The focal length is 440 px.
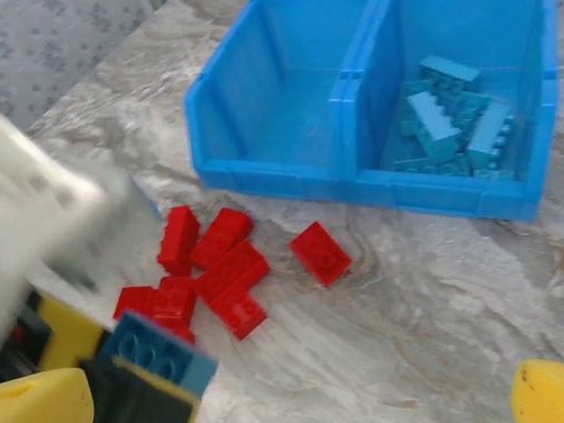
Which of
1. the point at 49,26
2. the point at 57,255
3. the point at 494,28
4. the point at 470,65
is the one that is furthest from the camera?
the point at 49,26

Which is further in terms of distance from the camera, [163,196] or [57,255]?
[163,196]

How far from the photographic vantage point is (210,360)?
0.730 feet

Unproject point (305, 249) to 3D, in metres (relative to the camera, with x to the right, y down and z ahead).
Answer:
(0.020, 0.033, 0.380)

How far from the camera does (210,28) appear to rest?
0.72 metres

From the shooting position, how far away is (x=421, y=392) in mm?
305

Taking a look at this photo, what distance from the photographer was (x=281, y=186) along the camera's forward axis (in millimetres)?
412

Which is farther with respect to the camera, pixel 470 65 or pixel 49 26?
pixel 49 26

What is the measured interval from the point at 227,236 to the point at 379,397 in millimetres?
195

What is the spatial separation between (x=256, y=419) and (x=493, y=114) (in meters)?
0.33

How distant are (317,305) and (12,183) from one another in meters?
0.26

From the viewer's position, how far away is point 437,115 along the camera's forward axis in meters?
0.39

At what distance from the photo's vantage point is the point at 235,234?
415mm

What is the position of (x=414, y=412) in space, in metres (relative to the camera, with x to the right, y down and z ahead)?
(0.092, 0.140, 0.299)

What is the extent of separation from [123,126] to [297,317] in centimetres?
39.5

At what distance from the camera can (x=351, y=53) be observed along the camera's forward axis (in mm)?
382

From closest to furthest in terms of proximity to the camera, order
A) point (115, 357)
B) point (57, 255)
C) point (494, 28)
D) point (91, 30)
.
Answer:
point (57, 255)
point (115, 357)
point (494, 28)
point (91, 30)

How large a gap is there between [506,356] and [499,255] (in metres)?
0.08

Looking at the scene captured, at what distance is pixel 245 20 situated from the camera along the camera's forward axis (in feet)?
1.56

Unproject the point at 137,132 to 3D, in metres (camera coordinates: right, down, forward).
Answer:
(-0.192, -0.106, 0.592)

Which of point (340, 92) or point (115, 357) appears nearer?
point (115, 357)

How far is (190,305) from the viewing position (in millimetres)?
391

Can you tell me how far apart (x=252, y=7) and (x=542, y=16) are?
0.29m
